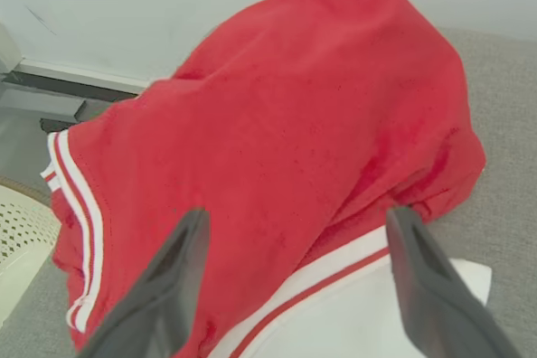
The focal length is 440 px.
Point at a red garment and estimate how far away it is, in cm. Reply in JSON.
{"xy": [302, 131], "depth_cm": 20.2}
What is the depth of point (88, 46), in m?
0.721
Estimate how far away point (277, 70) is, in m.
0.204
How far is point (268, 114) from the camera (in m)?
0.203
